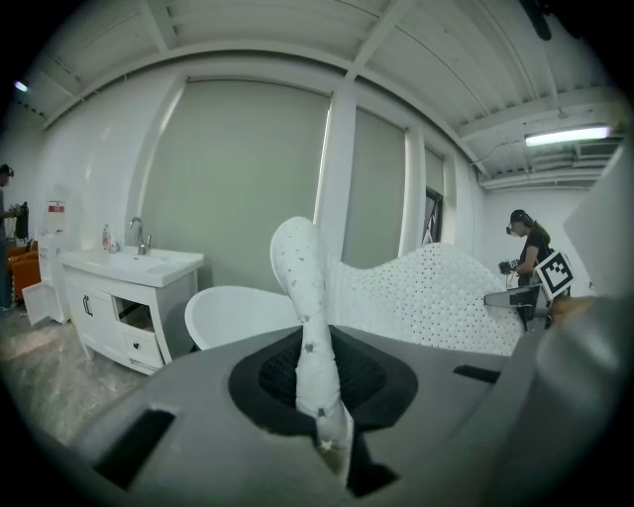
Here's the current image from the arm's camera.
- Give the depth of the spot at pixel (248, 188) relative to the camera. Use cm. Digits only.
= 108.1
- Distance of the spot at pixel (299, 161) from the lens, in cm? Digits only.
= 116.9
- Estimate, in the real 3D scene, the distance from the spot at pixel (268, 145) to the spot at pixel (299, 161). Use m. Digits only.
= 0.305
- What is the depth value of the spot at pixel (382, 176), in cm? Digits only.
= 141.2
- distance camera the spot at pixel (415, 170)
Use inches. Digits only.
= 54.5
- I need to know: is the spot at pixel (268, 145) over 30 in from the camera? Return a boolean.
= true
